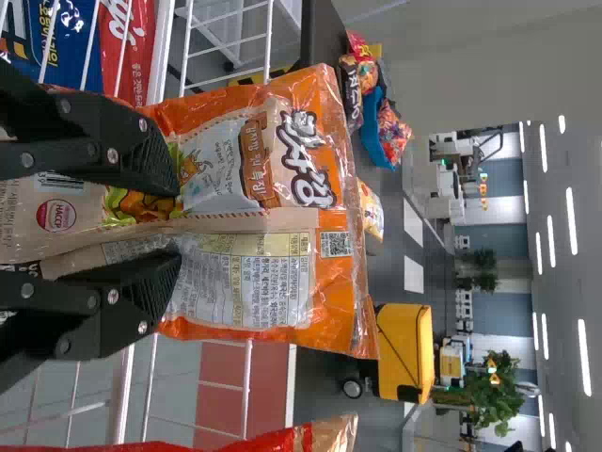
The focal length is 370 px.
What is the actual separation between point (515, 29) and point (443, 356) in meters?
6.698

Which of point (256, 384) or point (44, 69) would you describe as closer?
point (44, 69)

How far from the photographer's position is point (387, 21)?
1526mm

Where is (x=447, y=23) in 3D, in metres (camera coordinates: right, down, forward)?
(0.551, -0.781, 1.426)

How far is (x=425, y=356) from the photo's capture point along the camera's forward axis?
2911 millimetres

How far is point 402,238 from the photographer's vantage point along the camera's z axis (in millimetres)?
5721

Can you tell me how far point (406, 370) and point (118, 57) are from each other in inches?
118.20

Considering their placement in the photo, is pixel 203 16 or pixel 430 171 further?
pixel 430 171

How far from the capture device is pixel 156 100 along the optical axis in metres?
0.292

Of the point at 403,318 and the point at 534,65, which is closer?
the point at 534,65

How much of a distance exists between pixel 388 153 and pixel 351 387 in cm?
227.1

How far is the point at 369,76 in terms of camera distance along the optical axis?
129.8 centimetres

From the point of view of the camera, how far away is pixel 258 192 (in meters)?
0.162

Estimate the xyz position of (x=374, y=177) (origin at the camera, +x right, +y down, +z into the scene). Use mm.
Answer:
(290, -194, 1550)

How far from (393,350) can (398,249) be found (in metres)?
2.675

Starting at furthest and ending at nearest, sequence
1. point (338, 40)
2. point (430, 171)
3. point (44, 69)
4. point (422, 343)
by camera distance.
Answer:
point (430, 171), point (422, 343), point (338, 40), point (44, 69)

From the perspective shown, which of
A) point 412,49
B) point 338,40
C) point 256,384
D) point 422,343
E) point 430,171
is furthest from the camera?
point 430,171

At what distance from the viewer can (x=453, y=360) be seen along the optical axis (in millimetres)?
6848

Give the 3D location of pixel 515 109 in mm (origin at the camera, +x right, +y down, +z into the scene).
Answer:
(1027, -558, 1792)

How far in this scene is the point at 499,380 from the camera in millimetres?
6928

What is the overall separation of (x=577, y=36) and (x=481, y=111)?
20.45 inches

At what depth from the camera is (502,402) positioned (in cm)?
655.6

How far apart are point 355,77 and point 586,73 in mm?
1067
